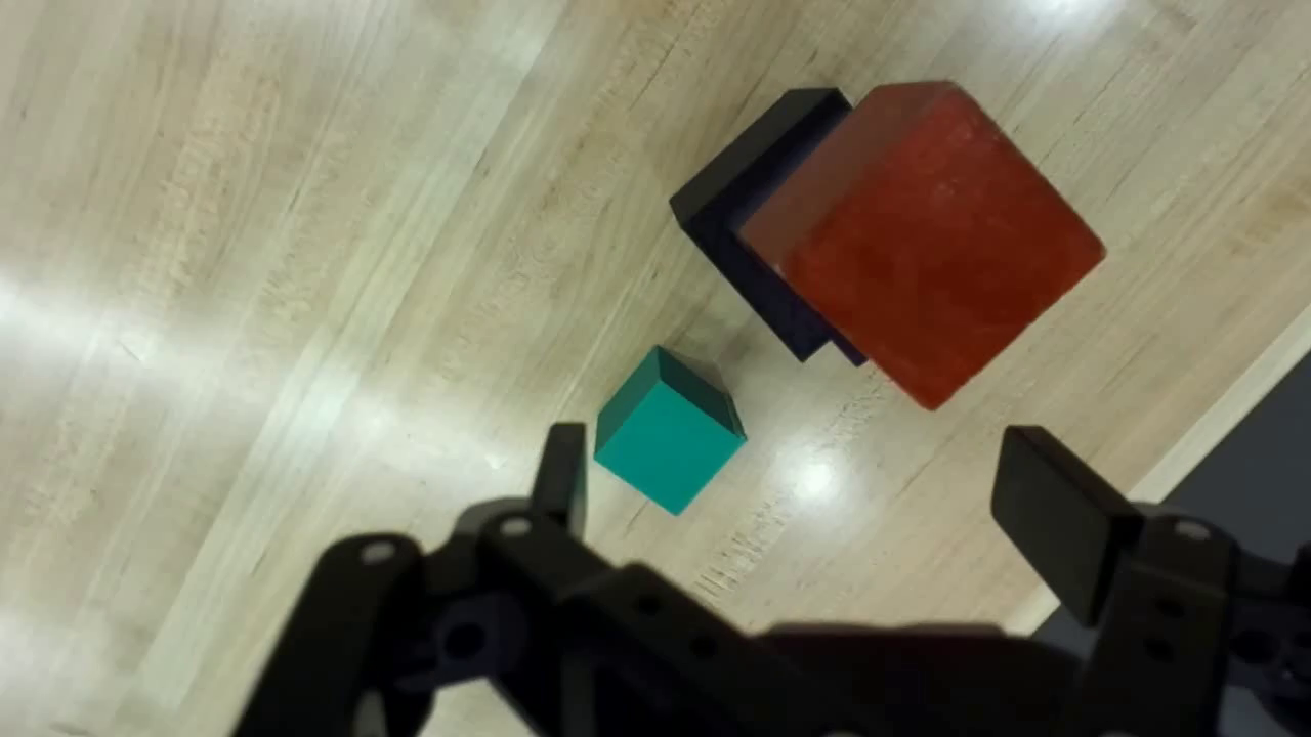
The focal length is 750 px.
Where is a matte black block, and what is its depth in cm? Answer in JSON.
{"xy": [717, 201], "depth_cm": 24.9}
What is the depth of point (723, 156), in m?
0.29
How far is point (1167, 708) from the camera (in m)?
0.07
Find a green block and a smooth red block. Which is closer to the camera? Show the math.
Green block: pixel (671, 436), depth ≈ 30.2 cm
Smooth red block: pixel (917, 231), depth ≈ 15.1 cm
Depths: 15.1 < 30.2
Closer: smooth red block
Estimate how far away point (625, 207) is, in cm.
31.6
